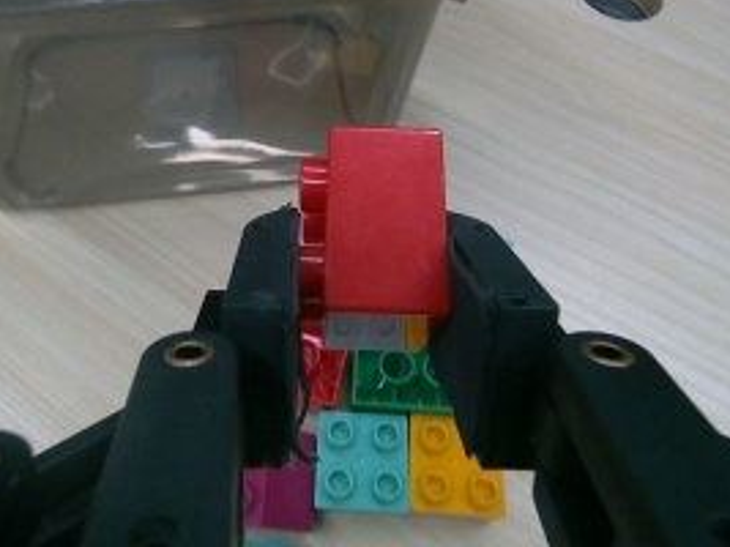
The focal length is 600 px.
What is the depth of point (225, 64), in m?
0.20
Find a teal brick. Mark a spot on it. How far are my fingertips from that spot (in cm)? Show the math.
Where the fingertips would meet: at (360, 252), depth ~ 11.2 cm
Teal brick: at (359, 471), depth ~ 20.1 cm
Forward = object depth - fingertip depth = 20.1 - 11.2 = 8.9 cm
Right of the fingertips ~ 0.7 cm
Down from the fingertips ~ 7.9 cm
Distance = sqrt(forward**2 + right**2 + down**2) = sqrt(8.9**2 + 0.7**2 + 7.9**2) = 11.9 cm
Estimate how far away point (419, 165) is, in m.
0.10
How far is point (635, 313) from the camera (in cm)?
25.3
